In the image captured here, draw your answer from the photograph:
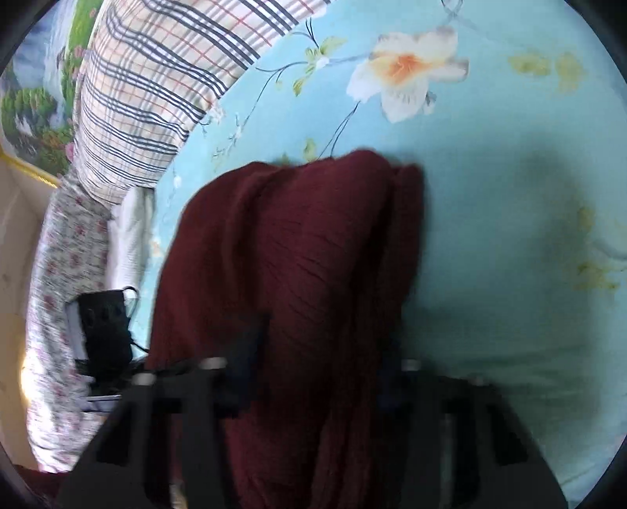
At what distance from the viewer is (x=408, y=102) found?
4.67 inches

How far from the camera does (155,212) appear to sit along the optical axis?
20.35 inches

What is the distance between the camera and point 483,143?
0.084 m

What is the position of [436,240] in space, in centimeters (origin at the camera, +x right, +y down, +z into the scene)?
(5.5, -0.7, 9.5)

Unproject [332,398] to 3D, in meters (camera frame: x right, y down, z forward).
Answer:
(0.010, 0.064, 0.096)

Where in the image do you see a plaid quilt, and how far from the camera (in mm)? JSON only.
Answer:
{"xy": [157, 78], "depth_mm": 249}

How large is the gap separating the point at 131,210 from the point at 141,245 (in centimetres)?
10.7

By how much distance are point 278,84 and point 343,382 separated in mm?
289

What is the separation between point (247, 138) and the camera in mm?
258

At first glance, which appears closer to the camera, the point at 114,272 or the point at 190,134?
the point at 190,134

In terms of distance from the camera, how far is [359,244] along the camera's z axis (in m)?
0.102

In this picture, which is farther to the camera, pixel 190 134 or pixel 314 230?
pixel 190 134

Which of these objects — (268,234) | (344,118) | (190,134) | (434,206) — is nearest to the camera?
(434,206)

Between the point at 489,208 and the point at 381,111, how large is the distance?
0.098 metres

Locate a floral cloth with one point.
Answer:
(67, 255)

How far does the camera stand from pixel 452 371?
0.241 ft

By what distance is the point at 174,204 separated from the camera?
41.5 cm

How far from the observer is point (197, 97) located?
0.998 ft

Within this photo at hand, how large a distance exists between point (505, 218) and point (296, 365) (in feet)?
0.356

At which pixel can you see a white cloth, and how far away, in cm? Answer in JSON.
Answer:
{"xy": [129, 235], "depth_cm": 51.8}
